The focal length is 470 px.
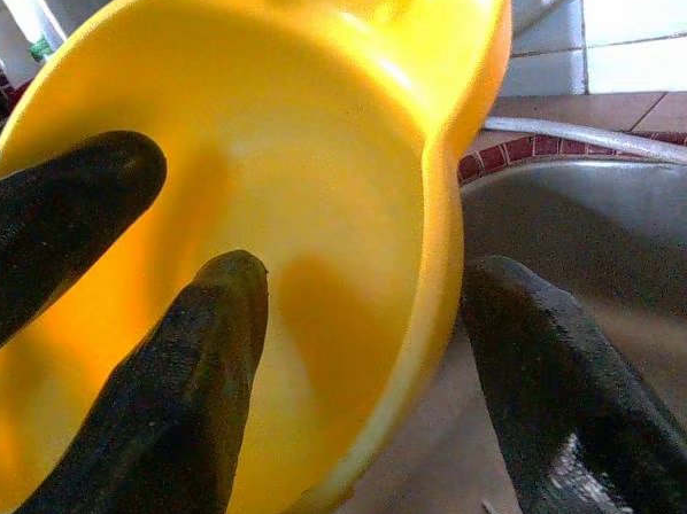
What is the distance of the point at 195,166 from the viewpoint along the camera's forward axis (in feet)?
0.428

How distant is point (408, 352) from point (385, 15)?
0.212ft

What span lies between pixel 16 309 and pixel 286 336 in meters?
0.061

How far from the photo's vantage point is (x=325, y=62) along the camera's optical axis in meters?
0.101

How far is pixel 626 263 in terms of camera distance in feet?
1.063

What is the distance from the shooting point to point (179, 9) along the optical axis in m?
0.096

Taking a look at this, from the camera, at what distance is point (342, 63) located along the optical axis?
99 millimetres

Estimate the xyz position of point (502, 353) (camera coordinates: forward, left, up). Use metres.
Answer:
(0.080, -0.027, -0.017)

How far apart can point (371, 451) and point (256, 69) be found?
0.087m

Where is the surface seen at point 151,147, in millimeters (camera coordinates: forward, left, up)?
(109, 46, 26)

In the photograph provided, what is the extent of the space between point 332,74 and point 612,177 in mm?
264

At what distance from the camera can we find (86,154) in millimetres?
100

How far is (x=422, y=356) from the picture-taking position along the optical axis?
6.2cm

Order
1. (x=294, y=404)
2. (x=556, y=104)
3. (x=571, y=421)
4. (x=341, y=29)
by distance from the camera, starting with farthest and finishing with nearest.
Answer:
(x=556, y=104) > (x=294, y=404) > (x=341, y=29) > (x=571, y=421)

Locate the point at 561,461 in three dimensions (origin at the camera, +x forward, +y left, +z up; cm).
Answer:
(6.3, -3.0, -2.8)

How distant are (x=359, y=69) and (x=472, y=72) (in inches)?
1.25

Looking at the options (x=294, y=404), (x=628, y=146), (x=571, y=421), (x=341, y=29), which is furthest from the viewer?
(x=628, y=146)

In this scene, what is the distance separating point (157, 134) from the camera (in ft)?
0.401

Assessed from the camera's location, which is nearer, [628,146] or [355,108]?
[355,108]

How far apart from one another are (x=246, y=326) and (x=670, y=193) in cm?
29.4

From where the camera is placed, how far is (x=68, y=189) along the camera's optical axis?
0.305 feet

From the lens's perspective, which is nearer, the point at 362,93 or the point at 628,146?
the point at 362,93

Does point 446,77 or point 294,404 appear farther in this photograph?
point 294,404
